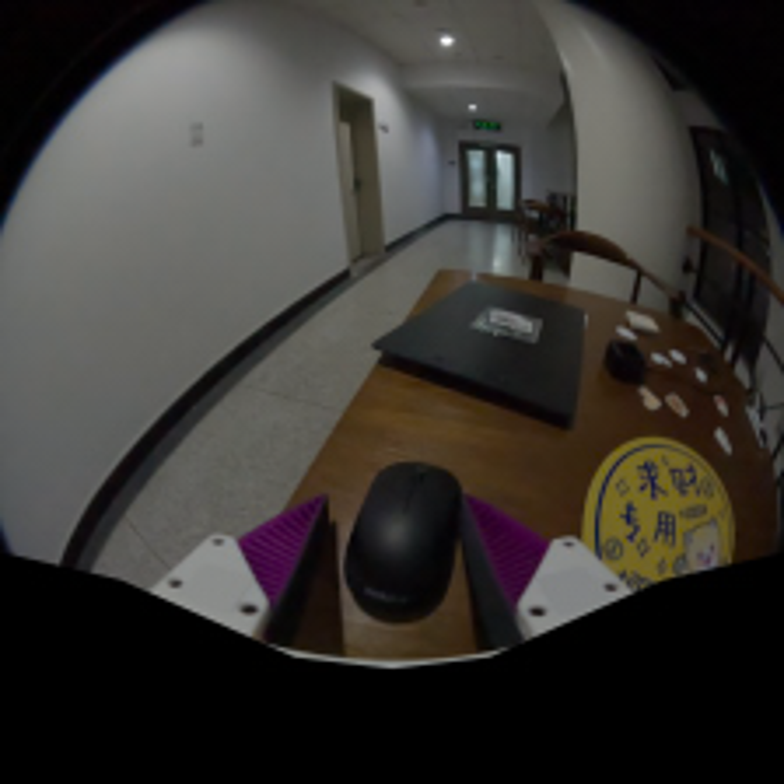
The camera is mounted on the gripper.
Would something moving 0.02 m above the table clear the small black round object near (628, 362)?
No
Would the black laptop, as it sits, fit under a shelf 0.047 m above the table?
Yes
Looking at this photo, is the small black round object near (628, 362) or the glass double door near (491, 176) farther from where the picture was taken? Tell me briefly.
I think the glass double door.
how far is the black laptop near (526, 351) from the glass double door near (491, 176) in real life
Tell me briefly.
Best guess: 6.891 m.
